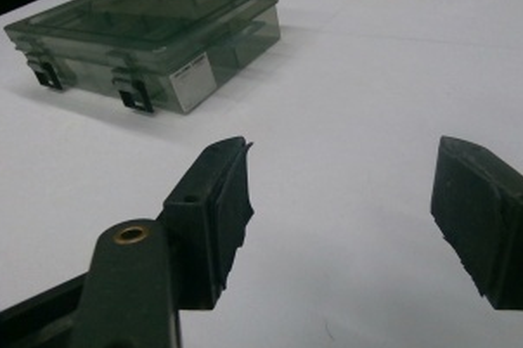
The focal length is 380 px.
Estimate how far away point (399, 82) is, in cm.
25.4
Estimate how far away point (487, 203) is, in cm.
7.7
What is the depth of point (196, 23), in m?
0.26
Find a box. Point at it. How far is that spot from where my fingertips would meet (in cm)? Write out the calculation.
Where the fingertips would meet: at (340, 177), depth ≈ 11.2 cm
Box: at (148, 42), depth ≈ 24.1 cm
Ahead = object depth − fingertip depth = 24.1 − 11.2 = 12.9 cm
Right of the fingertips ≈ -11.4 cm
Down from the fingertips ≈ -7.9 cm
Distance = √(ahead² + right² + down²) = √(12.9² + (-11.4)² + (-7.9)²) = 18.9 cm
